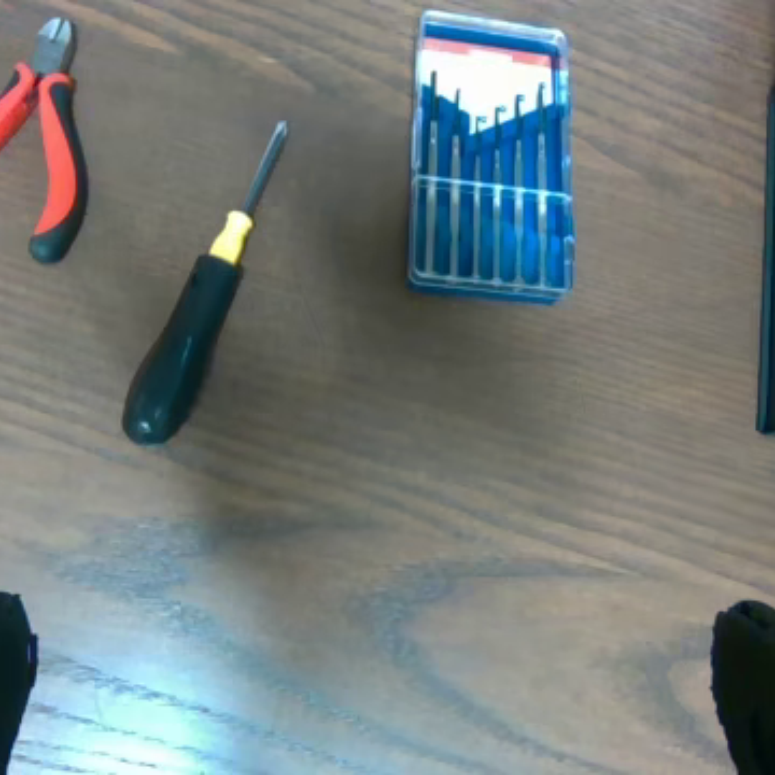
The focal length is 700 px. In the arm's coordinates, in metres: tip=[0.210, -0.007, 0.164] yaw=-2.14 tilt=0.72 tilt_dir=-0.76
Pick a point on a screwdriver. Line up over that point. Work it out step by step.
Screwdriver: at (166, 384)
Spot straight below the gripper: (295, 591)
Error right in the image ≈ -0.051 m
Error up in the image ≈ 0.074 m
Image right, in the arm's axes = (cos(yaw), sin(yaw)) = (cos(-2.14), sin(-2.14)) = (-0.539, -0.842)
Image up, in the arm's axes = (-sin(yaw), cos(yaw)) = (0.842, -0.539)
Move = error right × image right + error up × image up = -0.051 × (-0.539, -0.842) + 0.074 × (0.842, -0.539) = (0.090, 0.003) m
Target = tip + move = (0.210, -0.007) + (0.090, 0.003) = (0.300, -0.004) m
Length of the move = √(0.090² + 0.003²) = 0.090 m
Lined up to begin with (within 0.02 m)? 0.090 ≥ 0.02, so no
